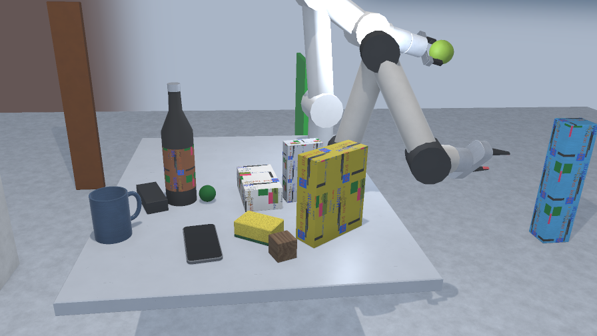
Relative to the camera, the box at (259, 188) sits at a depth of 45.8 inches.
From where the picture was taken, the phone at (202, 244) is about 39.7 inches away.
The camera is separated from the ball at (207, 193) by 47.0 inches.
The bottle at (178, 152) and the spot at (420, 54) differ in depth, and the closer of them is the bottle at (178, 152).
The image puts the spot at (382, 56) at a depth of 43.5 inches.
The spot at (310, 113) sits 55.0 inches from the camera.
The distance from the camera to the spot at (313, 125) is 56.9 inches.
